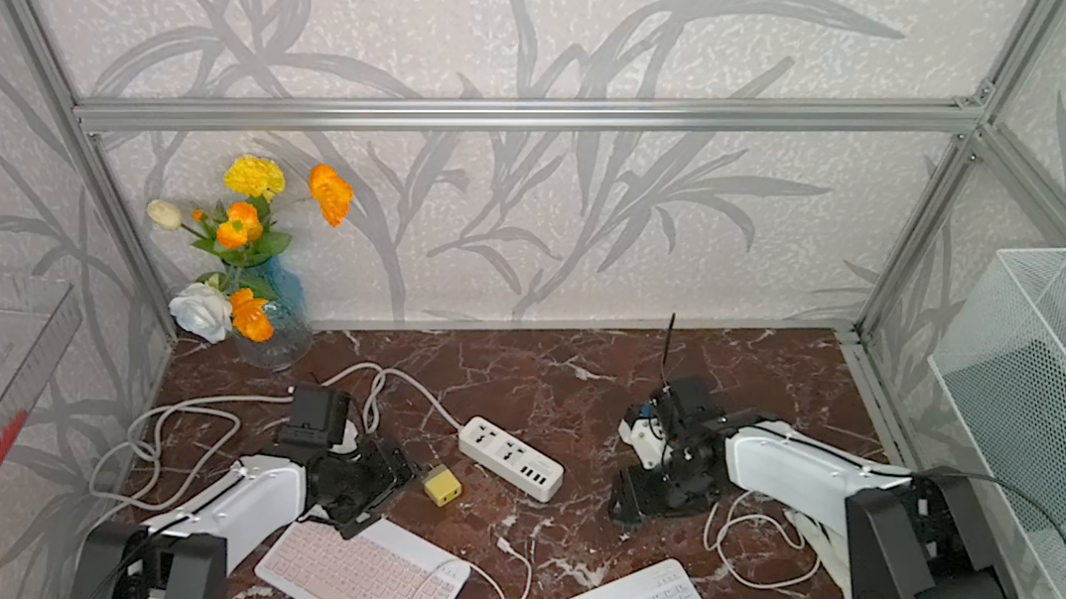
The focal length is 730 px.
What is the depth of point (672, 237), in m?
1.152
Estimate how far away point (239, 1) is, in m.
0.875
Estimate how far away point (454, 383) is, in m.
1.162
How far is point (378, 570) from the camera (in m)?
0.949
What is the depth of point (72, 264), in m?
0.999
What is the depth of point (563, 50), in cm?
92.3
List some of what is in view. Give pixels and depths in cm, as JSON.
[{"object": "flower bouquet in vase", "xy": [254, 302], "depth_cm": 90.1}]
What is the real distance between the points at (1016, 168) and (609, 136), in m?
0.499
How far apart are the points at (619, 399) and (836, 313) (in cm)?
44.0
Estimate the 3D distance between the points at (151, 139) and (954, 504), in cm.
102.7
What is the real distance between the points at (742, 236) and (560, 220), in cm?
29.2
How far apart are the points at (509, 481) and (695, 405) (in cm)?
32.1
